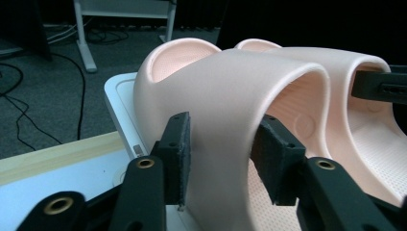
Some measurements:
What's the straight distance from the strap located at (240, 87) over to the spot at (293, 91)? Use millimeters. 61 millimeters
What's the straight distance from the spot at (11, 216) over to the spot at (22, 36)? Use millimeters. 1419 millimeters
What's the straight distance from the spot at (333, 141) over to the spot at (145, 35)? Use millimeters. 2186 millimeters
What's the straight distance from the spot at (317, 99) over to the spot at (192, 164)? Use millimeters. 79 millimeters
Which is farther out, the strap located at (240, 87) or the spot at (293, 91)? the spot at (293, 91)
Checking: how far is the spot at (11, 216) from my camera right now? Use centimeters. 23.9 centimeters
